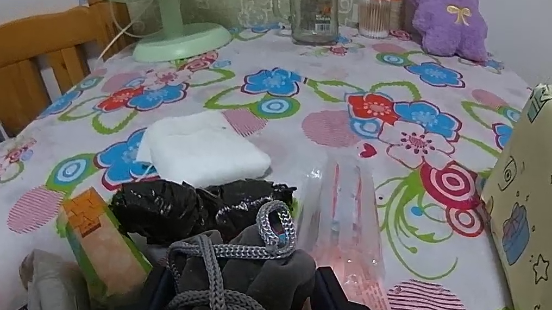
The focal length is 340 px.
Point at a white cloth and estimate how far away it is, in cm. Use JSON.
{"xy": [196, 150], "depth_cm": 23.7}
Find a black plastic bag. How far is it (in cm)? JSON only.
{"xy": [167, 211], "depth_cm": 16.8}
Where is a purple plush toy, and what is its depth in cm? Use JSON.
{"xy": [447, 17], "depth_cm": 39.6}
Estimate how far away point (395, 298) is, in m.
0.157
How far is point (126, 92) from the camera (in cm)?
41.3
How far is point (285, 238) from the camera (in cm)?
11.6
